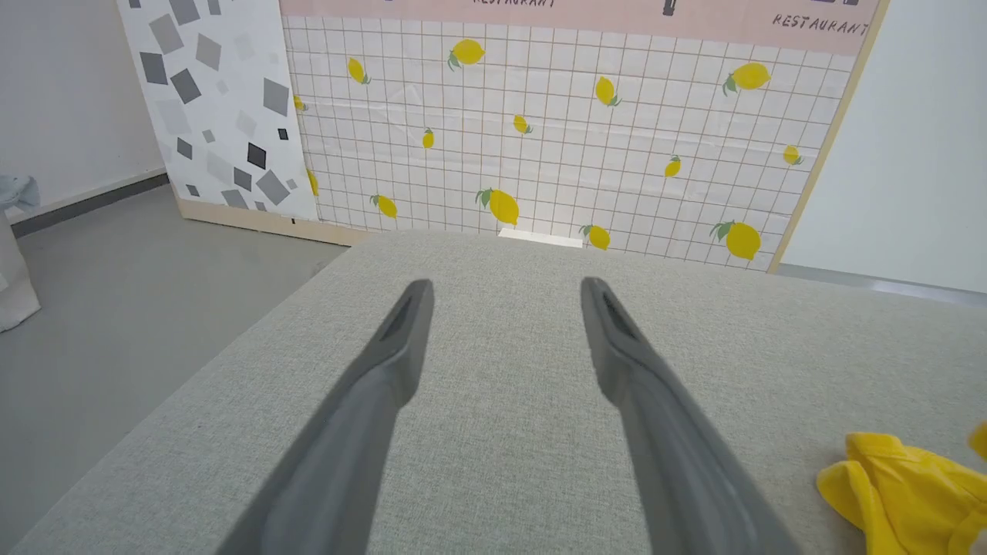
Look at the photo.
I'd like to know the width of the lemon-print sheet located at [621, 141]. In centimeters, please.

That'd be about 45.1 centimeters.

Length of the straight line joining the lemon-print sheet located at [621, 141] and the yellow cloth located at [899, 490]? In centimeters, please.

That's roughly 77.1 centimeters.

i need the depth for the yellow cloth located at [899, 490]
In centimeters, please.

Roughly 17.1 centimeters from the viewpoint.

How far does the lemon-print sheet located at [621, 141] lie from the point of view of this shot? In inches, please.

Somewhere near 32.8 inches.

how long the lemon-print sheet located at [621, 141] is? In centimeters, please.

I'd put the lemon-print sheet located at [621, 141] at 119.5 centimeters.

